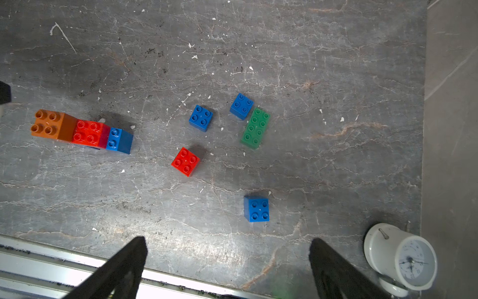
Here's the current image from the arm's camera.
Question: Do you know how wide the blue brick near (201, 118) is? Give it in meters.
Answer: 0.032 m

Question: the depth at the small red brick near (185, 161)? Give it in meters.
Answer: 0.257 m

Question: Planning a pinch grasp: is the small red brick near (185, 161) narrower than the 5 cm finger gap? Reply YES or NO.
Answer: YES

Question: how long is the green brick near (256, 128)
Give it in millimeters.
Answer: 68 mm

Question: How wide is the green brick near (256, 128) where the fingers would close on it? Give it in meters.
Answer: 0.032 m

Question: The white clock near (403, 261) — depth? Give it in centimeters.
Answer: 26.2 cm

